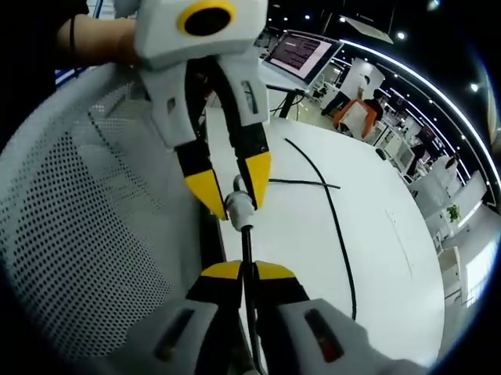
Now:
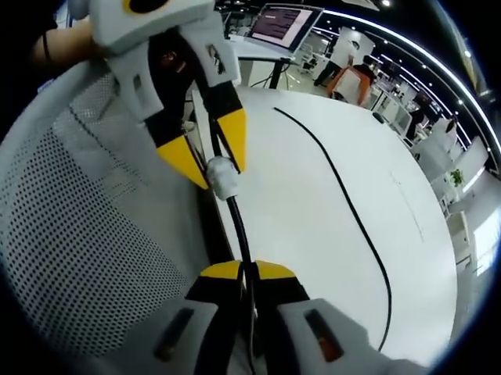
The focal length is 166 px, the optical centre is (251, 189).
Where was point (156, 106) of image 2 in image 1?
[188, 135]
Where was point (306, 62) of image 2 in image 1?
[316, 91]
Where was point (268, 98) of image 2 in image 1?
[279, 128]
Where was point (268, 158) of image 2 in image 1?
[273, 188]
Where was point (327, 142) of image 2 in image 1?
[329, 177]
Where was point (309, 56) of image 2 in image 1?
[320, 85]
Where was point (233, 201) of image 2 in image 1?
[248, 235]
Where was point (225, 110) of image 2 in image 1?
[252, 151]
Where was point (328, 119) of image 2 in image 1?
[332, 154]
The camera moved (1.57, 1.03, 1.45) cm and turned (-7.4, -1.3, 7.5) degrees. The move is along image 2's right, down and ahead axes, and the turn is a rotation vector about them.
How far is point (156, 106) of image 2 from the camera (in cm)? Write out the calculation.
Same point in image 1: (188, 135)
Lens distortion: too large to triangulate
Depth ≈ 8.1 cm
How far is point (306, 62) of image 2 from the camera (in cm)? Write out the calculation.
Same point in image 1: (316, 91)
Lens distortion: too large to triangulate
Depth ≈ 353.6 cm
